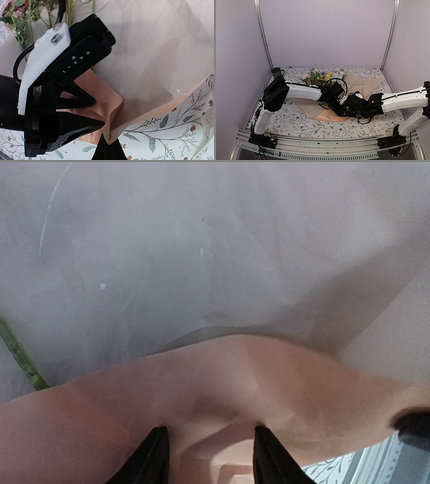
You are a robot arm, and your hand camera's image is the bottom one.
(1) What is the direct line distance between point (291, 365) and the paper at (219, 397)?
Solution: 3.8 centimeters
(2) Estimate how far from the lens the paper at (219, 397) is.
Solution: 9.7 centimeters
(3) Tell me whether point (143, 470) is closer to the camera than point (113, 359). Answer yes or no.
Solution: yes
